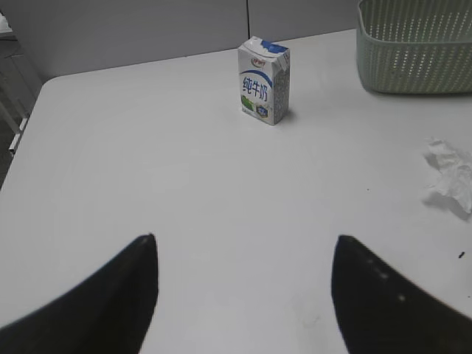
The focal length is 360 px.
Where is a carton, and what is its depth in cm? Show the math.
Pixel: (263, 80)
Edges: (264, 40), (264, 122)
Apparent size = 122 - 40 = 82 px
True size: about 10.7 cm
Distance from the camera = focal length * true size / apparent size = 360 * 10.7 / 82 = 47.0 cm
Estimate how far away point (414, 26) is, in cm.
60.5
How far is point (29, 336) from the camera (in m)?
0.07
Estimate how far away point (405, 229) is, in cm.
38.0
